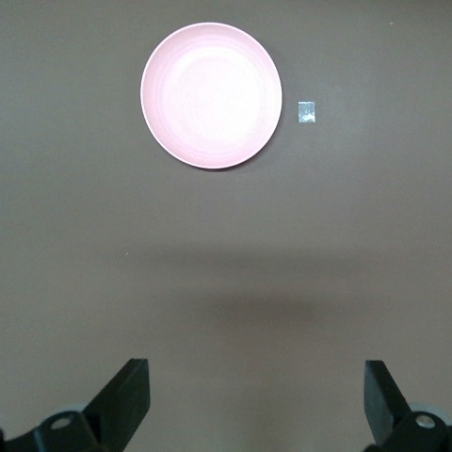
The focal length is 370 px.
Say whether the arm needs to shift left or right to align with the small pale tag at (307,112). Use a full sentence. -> The small pale tag at (307,112) lies to the gripper's right.
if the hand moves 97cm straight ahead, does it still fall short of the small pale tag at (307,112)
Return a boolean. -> False
